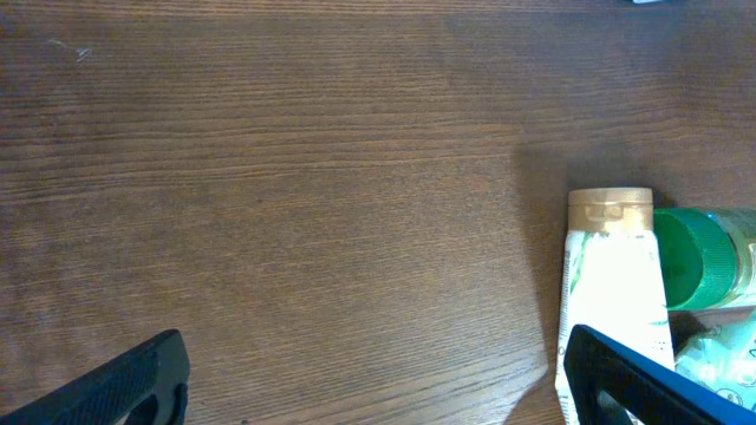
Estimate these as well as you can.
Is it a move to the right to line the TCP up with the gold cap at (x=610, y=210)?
yes

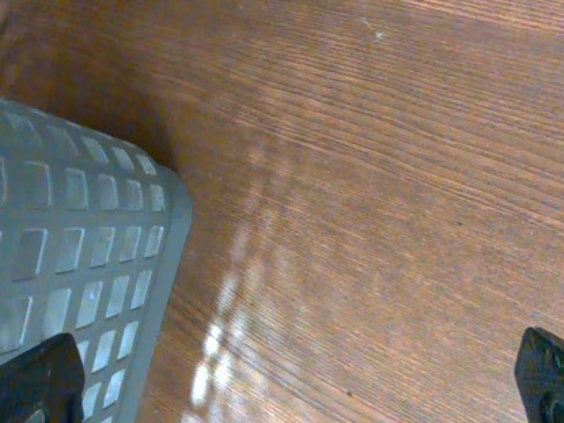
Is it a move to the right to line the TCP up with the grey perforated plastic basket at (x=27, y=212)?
no

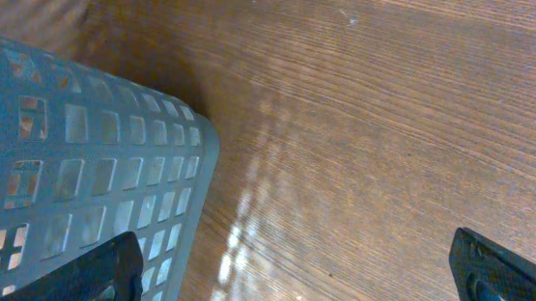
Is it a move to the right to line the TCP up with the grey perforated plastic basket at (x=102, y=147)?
no

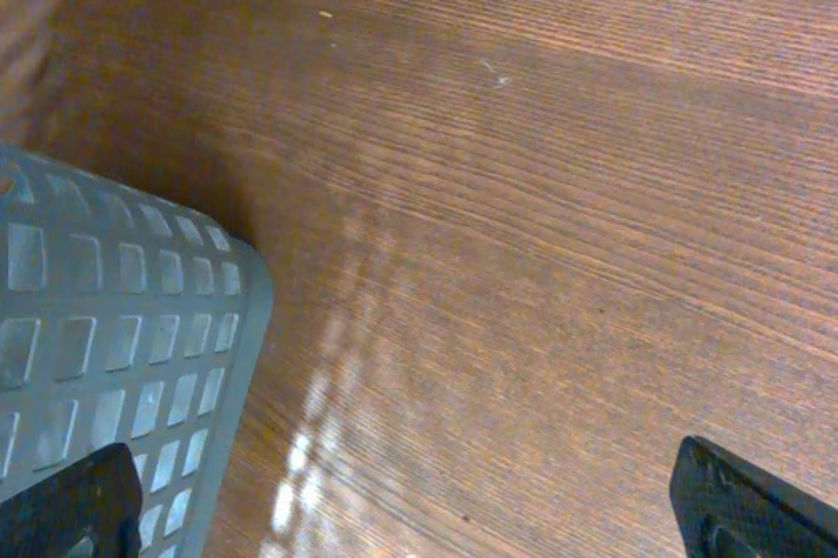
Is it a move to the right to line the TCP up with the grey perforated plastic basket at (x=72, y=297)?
no

